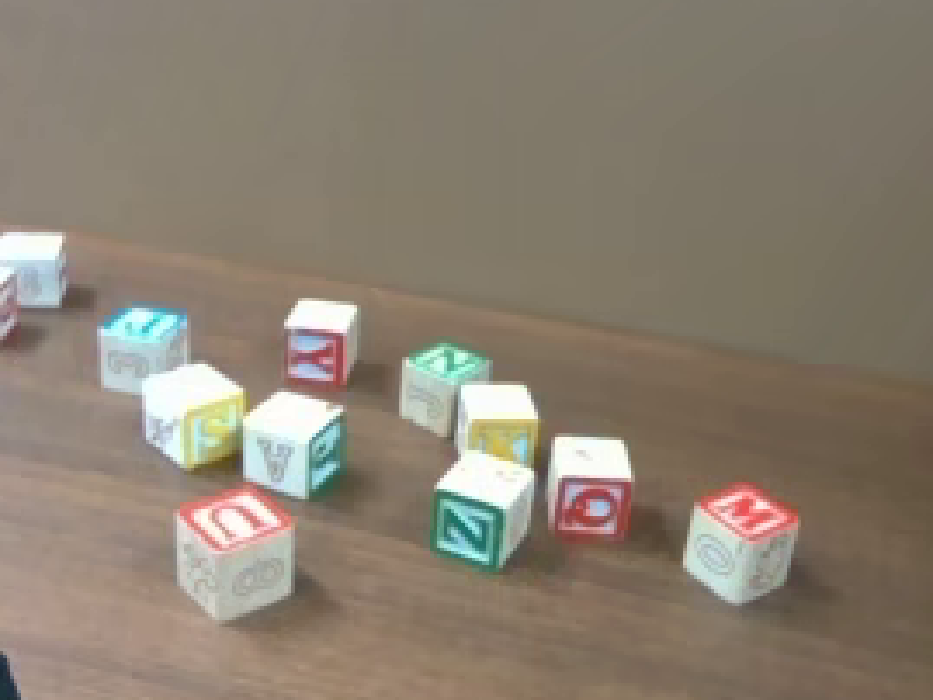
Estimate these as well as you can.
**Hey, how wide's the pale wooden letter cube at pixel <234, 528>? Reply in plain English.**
Edge to edge, the pale wooden letter cube at pixel <234, 528> spans 3.8 cm.

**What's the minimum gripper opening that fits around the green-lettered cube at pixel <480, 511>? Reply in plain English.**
The width of the green-lettered cube at pixel <480, 511> is 3.7 cm.

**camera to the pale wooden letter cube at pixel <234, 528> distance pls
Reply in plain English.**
The pale wooden letter cube at pixel <234, 528> has a depth from the camera of 38.2 cm.

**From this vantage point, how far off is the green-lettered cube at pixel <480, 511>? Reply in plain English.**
Judging by eye, the green-lettered cube at pixel <480, 511> is 42.1 cm from the camera.

